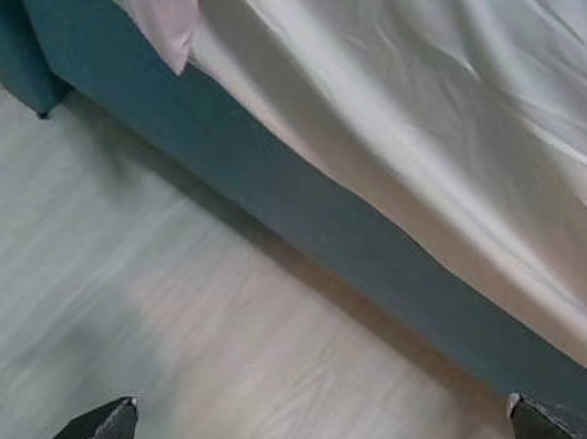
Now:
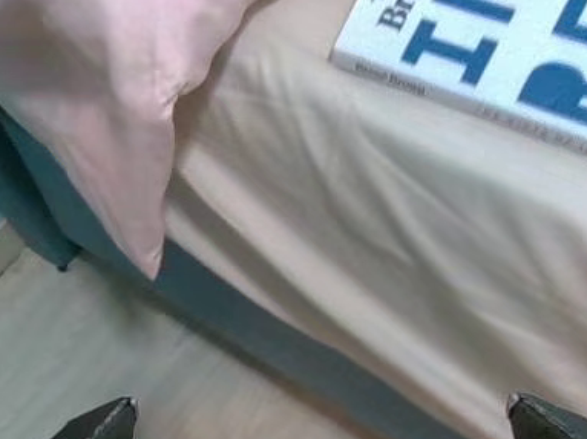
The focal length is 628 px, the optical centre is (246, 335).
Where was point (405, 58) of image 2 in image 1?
out of view
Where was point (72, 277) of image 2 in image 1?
[54, 126]
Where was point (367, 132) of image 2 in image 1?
out of view
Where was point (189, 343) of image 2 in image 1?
[179, 206]
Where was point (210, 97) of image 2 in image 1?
out of view
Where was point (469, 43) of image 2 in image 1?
out of view
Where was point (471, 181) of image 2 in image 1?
out of view
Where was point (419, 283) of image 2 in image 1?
[477, 101]
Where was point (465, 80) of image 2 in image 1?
out of view
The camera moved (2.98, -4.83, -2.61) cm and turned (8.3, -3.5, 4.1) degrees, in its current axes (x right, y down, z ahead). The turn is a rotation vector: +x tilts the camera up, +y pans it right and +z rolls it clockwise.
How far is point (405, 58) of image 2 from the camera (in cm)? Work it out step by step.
Match in image 1: out of view, so can't triangulate
Estimated depth ≈ 28.7 cm
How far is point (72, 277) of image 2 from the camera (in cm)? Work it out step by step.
Match in image 1: (54, 126)
Lens distortion: small
Without the rotation = (54, 126) rotated by (-8.3, 3.5, -4.1) degrees = (91, 238)
Shift in y = 238 − 277 = -39 px
Pixels from centre = 238 − 335 = -97 px
Depth = (focal length × move down − pixels from centre × move ahead) / shift = (628 × (-4.83) − (-97) × (-2.61)) / (-39) = (-3033.24 − 253.17) / (-39) = -3286.41 / (-39) = 84.3 cm
